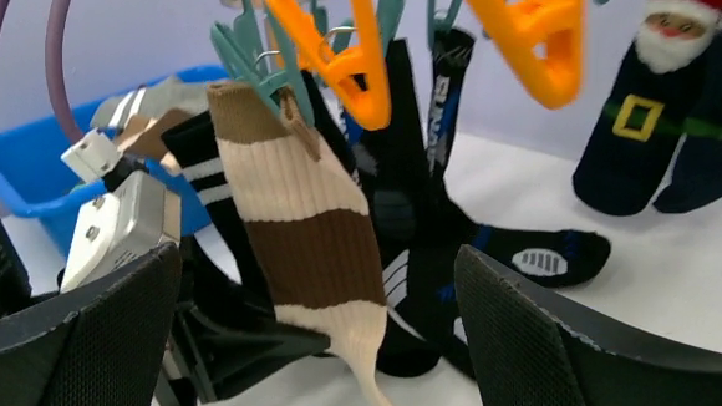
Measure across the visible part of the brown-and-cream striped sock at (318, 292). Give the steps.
Actual span ≈ 7.0 cm
Edges: (274, 309), (381, 270)
Span in the image = √((381 − 274)² + (309 − 270)²) = 114 px
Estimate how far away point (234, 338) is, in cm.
27.1
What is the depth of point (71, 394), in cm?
8.4
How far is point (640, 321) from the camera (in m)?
0.405
